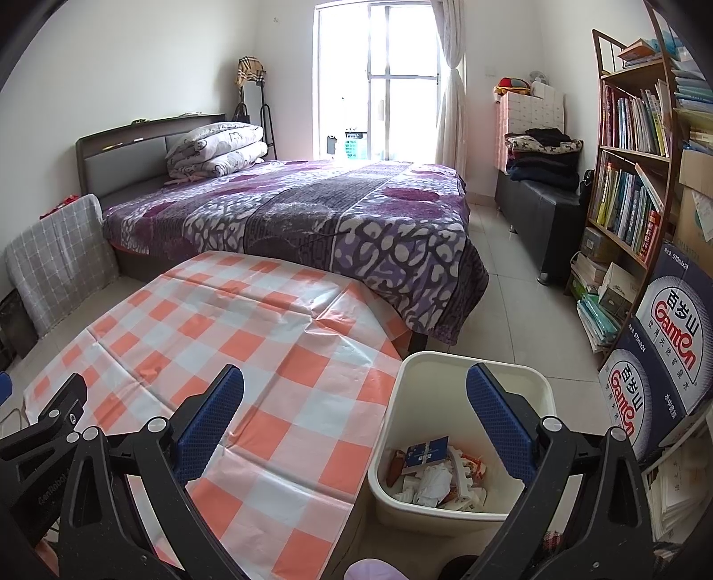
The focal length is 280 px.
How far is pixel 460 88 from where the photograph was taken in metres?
1.761

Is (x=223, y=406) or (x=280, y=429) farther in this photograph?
(x=280, y=429)

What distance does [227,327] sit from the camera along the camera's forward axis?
1.371 feet

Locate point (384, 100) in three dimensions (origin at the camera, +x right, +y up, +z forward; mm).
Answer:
(262, 1802, 2140)

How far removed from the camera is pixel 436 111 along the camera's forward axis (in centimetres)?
204.9

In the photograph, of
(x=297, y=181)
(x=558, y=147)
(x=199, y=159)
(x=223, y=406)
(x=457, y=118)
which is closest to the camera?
(x=223, y=406)

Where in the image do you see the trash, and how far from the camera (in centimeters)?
(434, 475), 34.4 centimeters

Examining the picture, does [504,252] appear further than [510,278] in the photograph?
Yes

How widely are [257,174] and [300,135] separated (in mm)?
1371

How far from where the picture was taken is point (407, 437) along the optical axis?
0.454m

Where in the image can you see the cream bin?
(467, 366)

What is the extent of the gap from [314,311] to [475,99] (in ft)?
7.951

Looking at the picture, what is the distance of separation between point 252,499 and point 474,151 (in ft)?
8.494

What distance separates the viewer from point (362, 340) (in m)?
0.426

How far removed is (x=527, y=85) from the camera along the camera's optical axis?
1260 millimetres

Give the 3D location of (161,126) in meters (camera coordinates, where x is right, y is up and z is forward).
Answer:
(-1.499, 1.272, 1.424)

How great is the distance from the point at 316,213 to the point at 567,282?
1.078 meters

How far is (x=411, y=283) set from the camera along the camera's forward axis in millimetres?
542

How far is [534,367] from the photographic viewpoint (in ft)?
2.145
